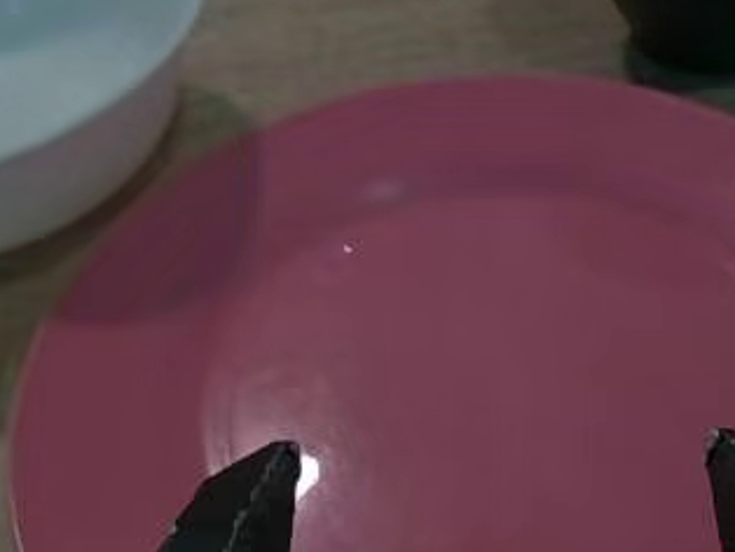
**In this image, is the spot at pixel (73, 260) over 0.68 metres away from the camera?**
no

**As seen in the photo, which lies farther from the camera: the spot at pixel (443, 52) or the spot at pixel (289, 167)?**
the spot at pixel (443, 52)

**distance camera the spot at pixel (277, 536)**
0.096 metres

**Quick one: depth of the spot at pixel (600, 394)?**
0.221 metres

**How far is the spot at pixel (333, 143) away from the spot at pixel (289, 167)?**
0.015 metres

